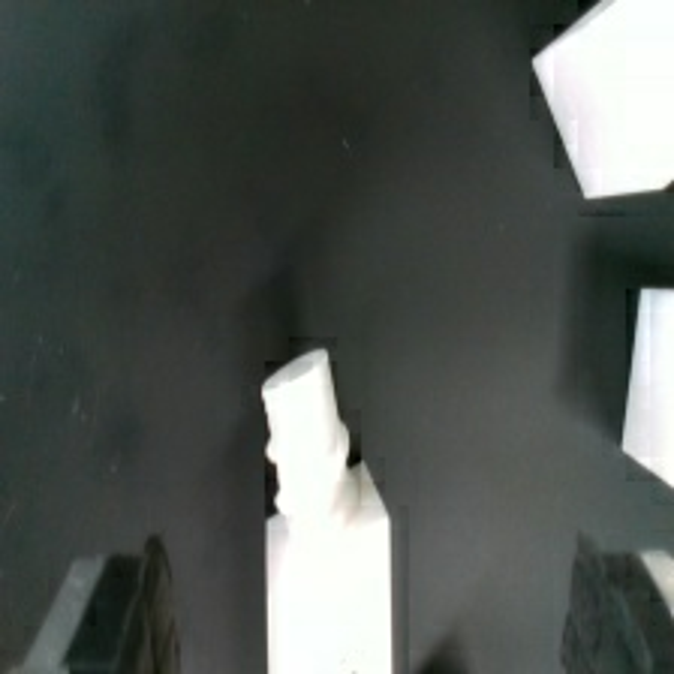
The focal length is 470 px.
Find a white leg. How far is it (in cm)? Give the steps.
Pixel: (326, 513)
Endpoints: (279, 513), (387, 510)
Size in the image = √((387 − 279)² + (513 − 510)²) = 108 px
Physical size ≈ 3.2 cm
Depth = focal length × physical size ÷ size in the image = 470 × 3.2 ÷ 108 = 13.9 cm
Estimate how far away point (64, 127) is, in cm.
14.5
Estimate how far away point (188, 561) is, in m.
0.16
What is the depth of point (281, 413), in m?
0.14
